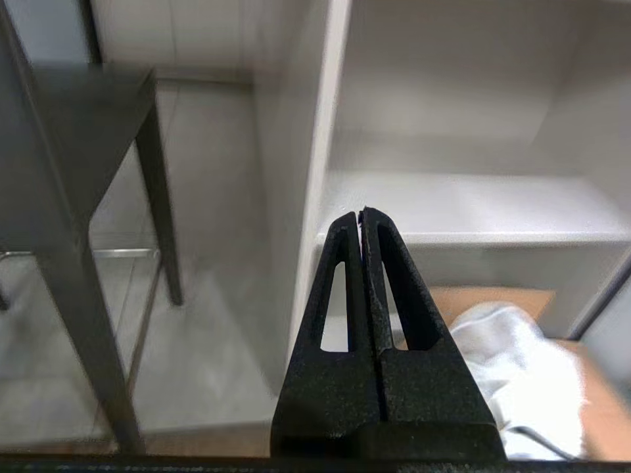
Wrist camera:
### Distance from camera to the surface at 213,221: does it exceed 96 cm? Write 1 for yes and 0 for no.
1

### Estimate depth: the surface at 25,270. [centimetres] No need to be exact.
Roughly 110 cm.

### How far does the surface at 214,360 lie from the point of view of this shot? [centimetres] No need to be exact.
Roughly 95 cm.

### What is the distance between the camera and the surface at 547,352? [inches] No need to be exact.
Roughly 25 in.

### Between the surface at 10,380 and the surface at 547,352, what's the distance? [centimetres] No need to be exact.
Roughly 101 cm.

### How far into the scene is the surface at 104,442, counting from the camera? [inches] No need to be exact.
Roughly 31 in.

